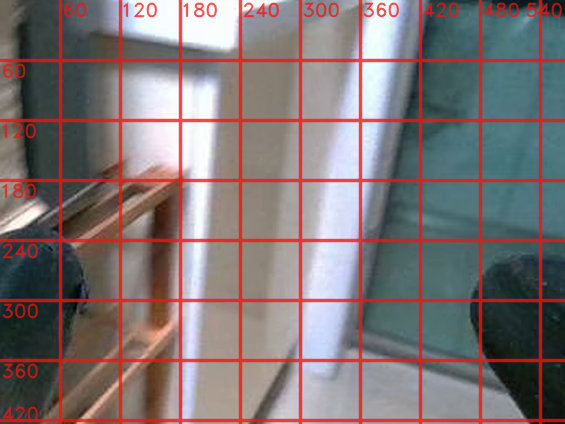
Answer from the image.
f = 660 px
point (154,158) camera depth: 65 cm.
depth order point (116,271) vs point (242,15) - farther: Point (116,271).
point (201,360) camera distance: 79 cm.
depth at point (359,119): 110 cm.
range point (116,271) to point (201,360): 17 cm.
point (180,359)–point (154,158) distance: 24 cm.
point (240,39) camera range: 59 cm.
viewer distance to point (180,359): 75 cm.
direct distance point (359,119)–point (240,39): 54 cm.
